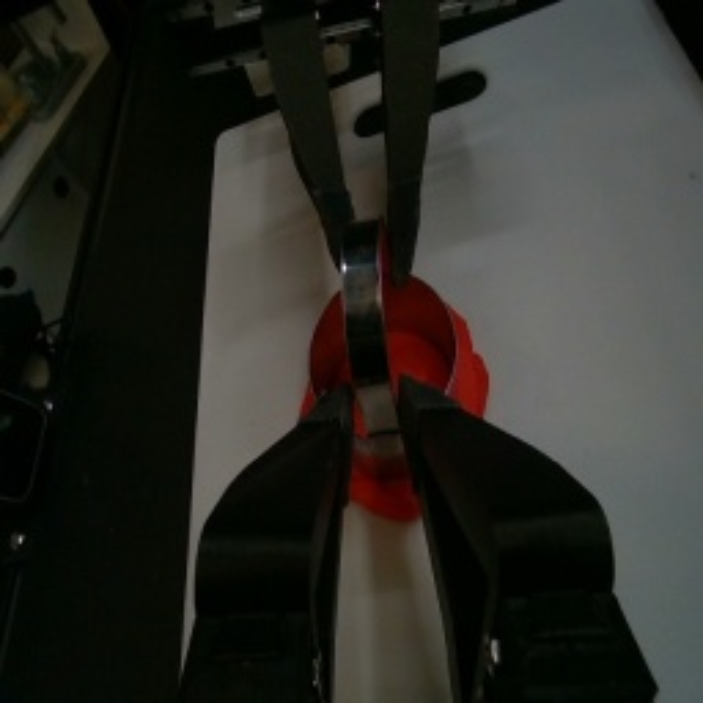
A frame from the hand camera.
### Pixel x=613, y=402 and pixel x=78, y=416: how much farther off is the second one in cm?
7.5

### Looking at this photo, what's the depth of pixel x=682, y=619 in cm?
13.9

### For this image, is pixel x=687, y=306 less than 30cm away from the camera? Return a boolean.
true

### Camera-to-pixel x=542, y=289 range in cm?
19.6

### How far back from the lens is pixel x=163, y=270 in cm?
27.0

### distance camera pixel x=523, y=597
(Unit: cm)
7.0

